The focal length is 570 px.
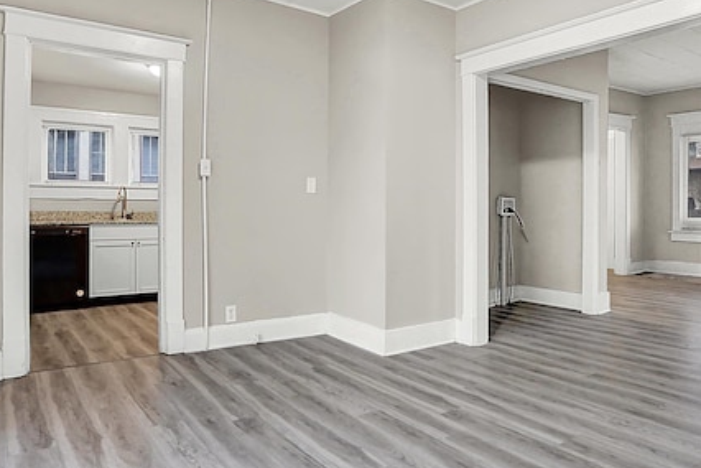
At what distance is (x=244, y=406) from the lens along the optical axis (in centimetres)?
310

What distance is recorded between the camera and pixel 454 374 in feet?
11.9

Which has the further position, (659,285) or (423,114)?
(659,285)

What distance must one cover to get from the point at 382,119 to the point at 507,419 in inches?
86.4

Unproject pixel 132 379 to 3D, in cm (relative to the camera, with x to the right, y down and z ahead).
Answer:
(-131, 87, 356)

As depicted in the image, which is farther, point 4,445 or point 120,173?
point 120,173

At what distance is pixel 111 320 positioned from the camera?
537 centimetres

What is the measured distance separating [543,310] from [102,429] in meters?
4.23

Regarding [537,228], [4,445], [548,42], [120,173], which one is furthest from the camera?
[120,173]

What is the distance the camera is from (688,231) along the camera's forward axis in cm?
822

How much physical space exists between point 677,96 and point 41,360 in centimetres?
856

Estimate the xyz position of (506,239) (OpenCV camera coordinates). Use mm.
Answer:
(1655, 56, 5980)

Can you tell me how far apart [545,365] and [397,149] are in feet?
5.92

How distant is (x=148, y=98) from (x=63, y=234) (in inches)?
89.9

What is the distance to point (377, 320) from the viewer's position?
4.17m

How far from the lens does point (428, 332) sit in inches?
170

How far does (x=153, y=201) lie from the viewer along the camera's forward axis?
7384mm

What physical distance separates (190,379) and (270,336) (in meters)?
0.99

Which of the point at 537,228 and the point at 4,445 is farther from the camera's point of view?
the point at 537,228

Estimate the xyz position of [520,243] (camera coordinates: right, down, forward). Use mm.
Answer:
(1865, 93, 6149)

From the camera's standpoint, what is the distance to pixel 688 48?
5847 mm

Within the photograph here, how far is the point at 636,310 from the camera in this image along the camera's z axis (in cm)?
568

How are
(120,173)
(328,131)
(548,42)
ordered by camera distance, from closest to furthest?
(548,42), (328,131), (120,173)
